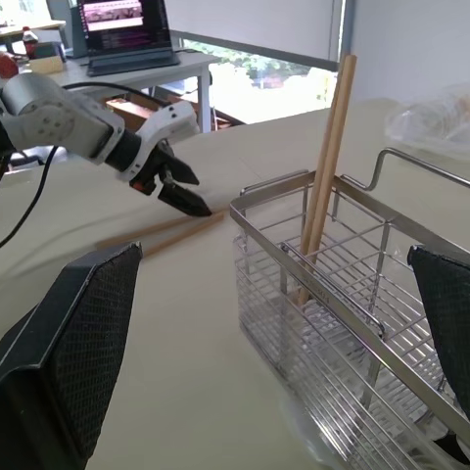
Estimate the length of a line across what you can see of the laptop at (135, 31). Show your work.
Physical size: about 27.0 cm
Opposite edges: (85, 38), (168, 27)
Size in pixels = sqrt((168 - 85)^2 + (38 - 27)^2) = 84 px
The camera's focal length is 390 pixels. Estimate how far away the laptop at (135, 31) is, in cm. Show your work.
Distance = focal length * physical size / size in pixels = 390 * 27.0 / 84 = 125.4 cm
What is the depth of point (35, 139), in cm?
36.9
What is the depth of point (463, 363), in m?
0.078
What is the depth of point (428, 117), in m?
0.634
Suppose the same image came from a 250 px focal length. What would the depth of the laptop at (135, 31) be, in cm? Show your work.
Distance = focal length * physical size / size in pixels = 250 * 27.0 / 84 = 80.4 cm
